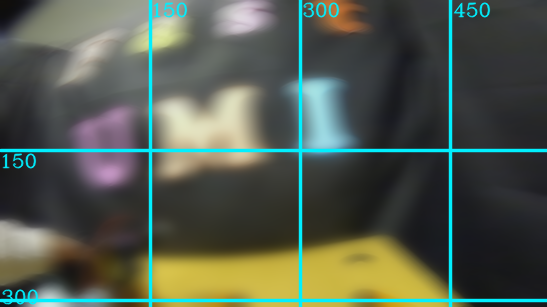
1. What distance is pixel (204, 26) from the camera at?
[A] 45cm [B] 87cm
B
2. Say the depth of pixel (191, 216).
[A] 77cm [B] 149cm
A
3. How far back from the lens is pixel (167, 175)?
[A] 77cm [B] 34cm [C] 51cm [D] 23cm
A
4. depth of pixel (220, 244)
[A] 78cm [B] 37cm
A
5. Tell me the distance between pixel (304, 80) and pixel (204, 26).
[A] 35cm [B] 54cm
B
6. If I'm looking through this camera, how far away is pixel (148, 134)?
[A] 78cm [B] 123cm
A
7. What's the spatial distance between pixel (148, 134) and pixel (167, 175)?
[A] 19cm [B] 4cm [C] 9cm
A
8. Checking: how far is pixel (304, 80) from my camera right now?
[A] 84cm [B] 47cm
A
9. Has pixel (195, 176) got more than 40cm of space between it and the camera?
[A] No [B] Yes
B
